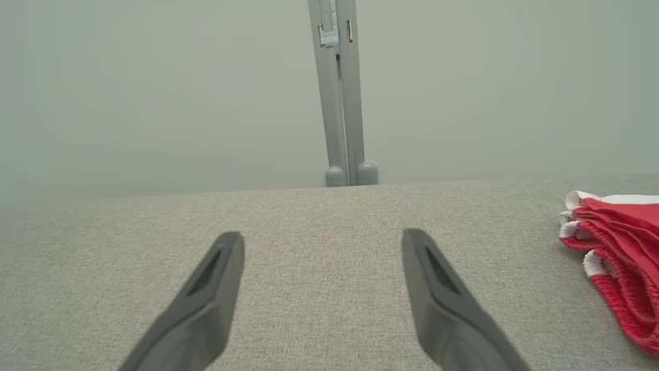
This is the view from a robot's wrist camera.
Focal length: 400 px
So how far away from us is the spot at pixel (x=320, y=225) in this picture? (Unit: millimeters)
approx. 371 millimeters

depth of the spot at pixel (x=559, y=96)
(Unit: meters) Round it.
approx. 0.64 meters

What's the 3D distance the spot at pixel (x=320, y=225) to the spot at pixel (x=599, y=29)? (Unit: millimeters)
approx. 531 millimeters

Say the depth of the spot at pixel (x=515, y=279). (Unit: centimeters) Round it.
approx. 29 centimeters

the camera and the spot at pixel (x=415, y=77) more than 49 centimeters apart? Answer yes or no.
yes

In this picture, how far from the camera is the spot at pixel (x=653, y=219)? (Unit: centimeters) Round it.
approx. 26 centimeters

